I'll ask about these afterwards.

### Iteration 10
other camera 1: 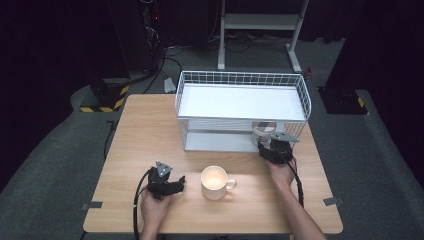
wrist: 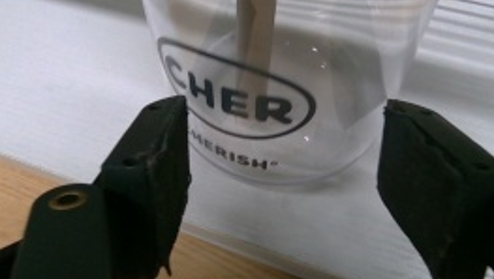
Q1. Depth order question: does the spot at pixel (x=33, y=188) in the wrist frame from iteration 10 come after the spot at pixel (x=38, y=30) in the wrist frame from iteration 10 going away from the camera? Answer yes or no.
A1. No.

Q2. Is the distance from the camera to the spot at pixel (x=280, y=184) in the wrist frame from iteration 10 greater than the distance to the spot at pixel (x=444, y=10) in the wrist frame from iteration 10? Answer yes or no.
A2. No.


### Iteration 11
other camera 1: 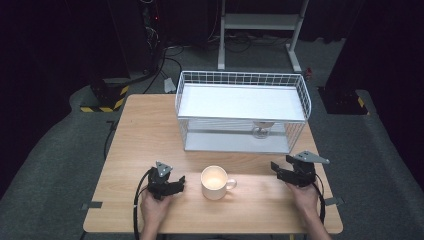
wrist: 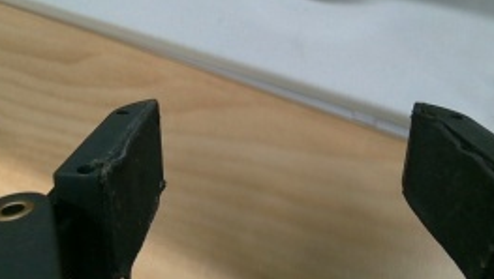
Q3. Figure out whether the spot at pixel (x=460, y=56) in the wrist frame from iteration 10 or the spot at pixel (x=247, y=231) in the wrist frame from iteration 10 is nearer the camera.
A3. The spot at pixel (x=247, y=231) in the wrist frame from iteration 10.

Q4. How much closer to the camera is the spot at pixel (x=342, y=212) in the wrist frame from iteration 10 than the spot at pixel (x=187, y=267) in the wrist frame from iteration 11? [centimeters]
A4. 2.8 cm.

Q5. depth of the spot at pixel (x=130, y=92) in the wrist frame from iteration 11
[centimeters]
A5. 21.3 cm.

